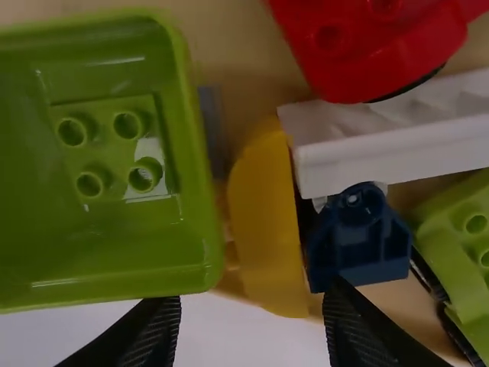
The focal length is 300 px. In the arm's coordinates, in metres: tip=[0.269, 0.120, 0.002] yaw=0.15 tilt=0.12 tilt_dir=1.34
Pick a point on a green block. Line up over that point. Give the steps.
Green block: pixel (130, 130)
Spot straight below the gripper: (252, 289)
Offset right in the picture ≈ -0.037 m
Offset up in the picture ≈ 0.049 m
Picture right, in the arm's axes = (cos(yaw), sin(yaw)) = (cos(0.15), sin(0.15)) = (0.989, 0.149)
Picture up, in the arm's axes = (-sin(yaw), cos(yaw)) = (-0.149, 0.989)
Move = offset right · picture right + offset up · picture up = -0.037 · (0.989, 0.149) + 0.049 · (-0.149, 0.989) = (-0.044, 0.043) m
Goal = tip + move = (0.269, 0.120) + (-0.044, 0.043) = (0.225, 0.163) m
Distance to move = √((-0.044)² + 0.043²) = 0.062 m
Already lined up (within 0.02 m)? 0.062 ≥ 0.02, so no
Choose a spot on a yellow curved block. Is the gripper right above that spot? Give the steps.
Yellow curved block: pixel (260, 186)
Spot straight below the gripper: (252, 289)
Offset right in the picture ≈ 0.002 m
Offset up in the picture ≈ 0.035 m
Picture right, in the arm's axes = (cos(yaw), sin(yaw)) = (cos(0.15), sin(0.15)) = (0.989, 0.149)
Picture up, in the arm's axes = (-sin(yaw), cos(yaw)) = (-0.149, 0.989)
Move = offset right · picture right + offset up · picture up = 0.002 · (0.989, 0.149) + 0.035 · (-0.149, 0.989) = (-0.003, 0.035) m
Goal = tip + move = (0.269, 0.120) + (-0.003, 0.035) = (0.266, 0.155) m
Distance to move = √((-0.003)² + 0.035²) = 0.035 m
Lined up (within 0.02 m)? 0.035 ≥ 0.02, so no
